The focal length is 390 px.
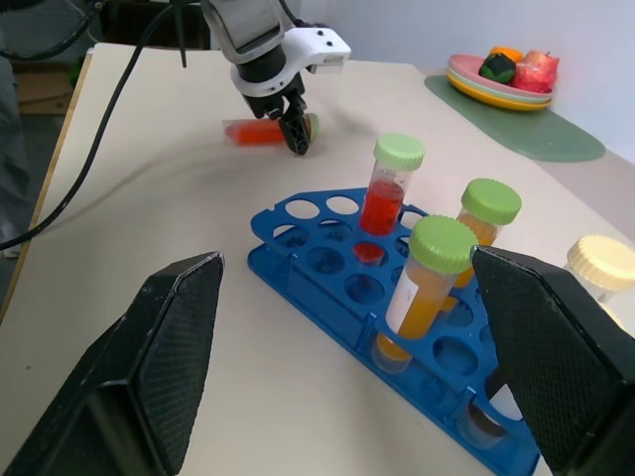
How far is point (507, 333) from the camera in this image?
0.083 metres

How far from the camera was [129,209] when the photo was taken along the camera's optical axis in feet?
1.137

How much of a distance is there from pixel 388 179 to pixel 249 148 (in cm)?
22.9

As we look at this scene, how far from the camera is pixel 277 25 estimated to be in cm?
32.8

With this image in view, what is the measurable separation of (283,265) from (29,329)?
17.6cm

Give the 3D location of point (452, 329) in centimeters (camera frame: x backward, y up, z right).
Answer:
(-24.3, -5.5, 8.9)

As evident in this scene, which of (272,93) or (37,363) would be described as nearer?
(37,363)

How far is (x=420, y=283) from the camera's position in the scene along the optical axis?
203mm

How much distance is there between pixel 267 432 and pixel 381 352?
0.283 feet

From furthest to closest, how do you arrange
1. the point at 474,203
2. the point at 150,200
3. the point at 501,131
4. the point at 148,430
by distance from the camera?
the point at 501,131 → the point at 150,200 → the point at 474,203 → the point at 148,430

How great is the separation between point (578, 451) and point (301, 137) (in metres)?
0.402

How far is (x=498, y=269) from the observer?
0.288 feet

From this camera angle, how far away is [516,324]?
80 mm

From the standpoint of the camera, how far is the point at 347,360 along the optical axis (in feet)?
0.885

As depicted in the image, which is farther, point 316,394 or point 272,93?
point 272,93

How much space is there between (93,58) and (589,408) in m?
0.693

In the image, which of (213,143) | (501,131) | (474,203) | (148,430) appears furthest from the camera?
(501,131)

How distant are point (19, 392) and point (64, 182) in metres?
0.206

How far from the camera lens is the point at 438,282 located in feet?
0.653

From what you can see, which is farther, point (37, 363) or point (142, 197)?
point (142, 197)

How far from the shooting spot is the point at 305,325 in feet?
0.938

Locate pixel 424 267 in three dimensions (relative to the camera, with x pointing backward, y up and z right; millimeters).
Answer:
(-196, -13, 57)

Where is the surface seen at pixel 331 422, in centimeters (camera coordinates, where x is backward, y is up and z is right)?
(-23.6, -10.9, 1.4)
